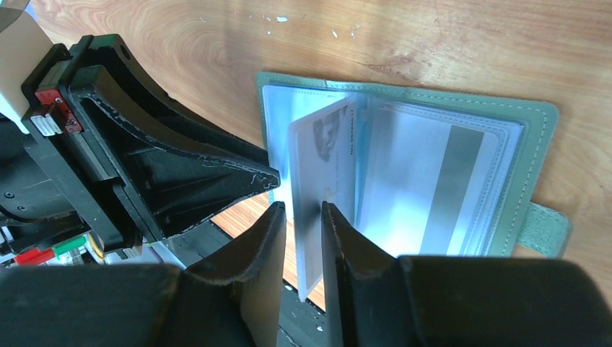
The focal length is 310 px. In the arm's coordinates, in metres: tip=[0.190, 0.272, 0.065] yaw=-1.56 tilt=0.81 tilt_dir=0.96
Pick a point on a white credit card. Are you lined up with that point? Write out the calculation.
White credit card: pixel (322, 133)
Spot straight below the gripper: (345, 176)
Gap right in the image ≈ 0.006 m (measured in the arm's xy plane; from this camera angle, the point appears left of the landing spot)
Gap up in the image ≈ 0.035 m
Image right, in the arm's axes = (cos(yaw), sin(yaw)) = (cos(-1.56), sin(-1.56)) = (0.011, -1.000)
Image up, in the arm's axes = (-sin(yaw), cos(yaw)) = (1.000, 0.011)
Move = gap right × image right + gap up × image up = 0.006 × (0.011, -1.000) + 0.035 × (1.000, 0.011) = (0.035, -0.006) m
Target = tip + move = (0.190, 0.272) + (0.035, -0.006) = (0.225, 0.266) m
Distance to move = √(0.035² + (-0.006)²) = 0.036 m
Lined up (within 0.02 m)? 0.036 ≥ 0.02, so no
